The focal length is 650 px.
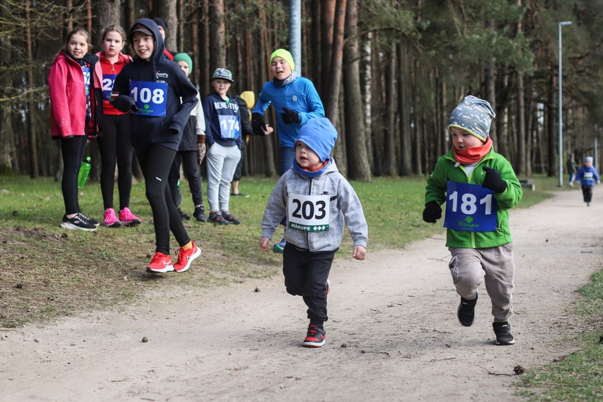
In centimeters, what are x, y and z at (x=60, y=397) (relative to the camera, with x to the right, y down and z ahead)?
(-132, 107, 357)

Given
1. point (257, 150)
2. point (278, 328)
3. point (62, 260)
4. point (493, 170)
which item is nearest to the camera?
point (493, 170)

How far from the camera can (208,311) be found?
5674 millimetres

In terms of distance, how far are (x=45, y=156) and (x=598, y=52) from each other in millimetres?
39841

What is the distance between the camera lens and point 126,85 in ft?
20.8

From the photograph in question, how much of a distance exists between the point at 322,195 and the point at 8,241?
3878 millimetres

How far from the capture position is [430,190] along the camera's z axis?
188 inches

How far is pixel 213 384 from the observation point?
3.73 metres

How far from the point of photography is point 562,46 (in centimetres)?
3294

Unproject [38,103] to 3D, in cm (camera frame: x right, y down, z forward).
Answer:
(-941, -351, 2337)

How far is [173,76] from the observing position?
635 centimetres

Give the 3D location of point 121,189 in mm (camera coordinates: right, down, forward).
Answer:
(-2250, -146, 8153)

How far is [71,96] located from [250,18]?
38.5 feet

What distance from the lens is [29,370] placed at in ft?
13.2

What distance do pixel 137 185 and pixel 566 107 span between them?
38887 millimetres

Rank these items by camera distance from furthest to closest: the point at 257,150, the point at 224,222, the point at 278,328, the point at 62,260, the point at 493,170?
the point at 257,150, the point at 224,222, the point at 62,260, the point at 278,328, the point at 493,170

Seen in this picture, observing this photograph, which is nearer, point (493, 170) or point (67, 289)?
point (493, 170)

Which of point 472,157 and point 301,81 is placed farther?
point 301,81

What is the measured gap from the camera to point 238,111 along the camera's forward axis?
9884 millimetres

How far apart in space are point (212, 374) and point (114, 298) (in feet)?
6.98

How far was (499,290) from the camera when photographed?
14.7 feet

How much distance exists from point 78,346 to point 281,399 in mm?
1819

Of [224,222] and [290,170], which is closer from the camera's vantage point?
[290,170]
